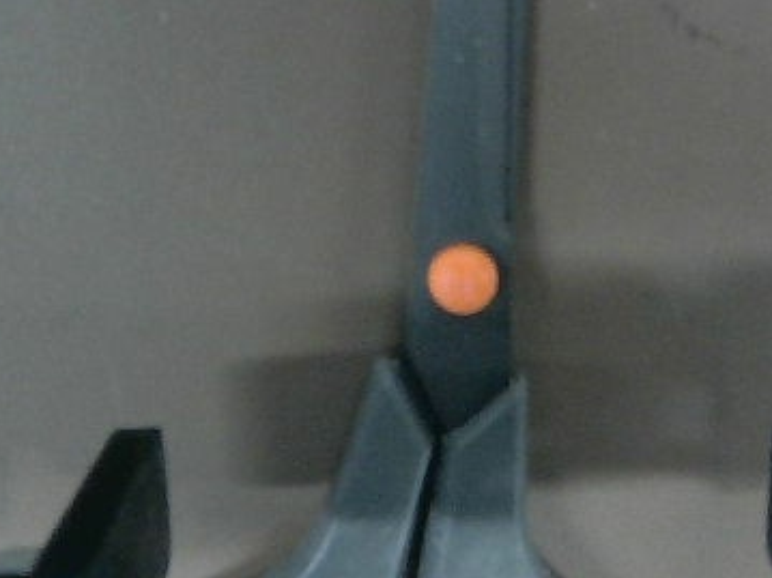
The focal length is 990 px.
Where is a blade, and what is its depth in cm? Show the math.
Position in the image: (467, 185)
Edge pixels: (430, 54), (520, 58)
Size in pixels = sqrt((520 - 430)^2 + (58 - 54)^2) = 90 px
Real size ≈ 1.3 cm
Distance from the camera = focal length * real size / size in pixels = 990 * 1.3 / 90 = 14.3 cm
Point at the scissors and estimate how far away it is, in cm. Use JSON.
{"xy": [418, 566], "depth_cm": 15.6}
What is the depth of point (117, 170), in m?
0.155
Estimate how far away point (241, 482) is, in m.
0.163
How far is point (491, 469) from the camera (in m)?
0.151
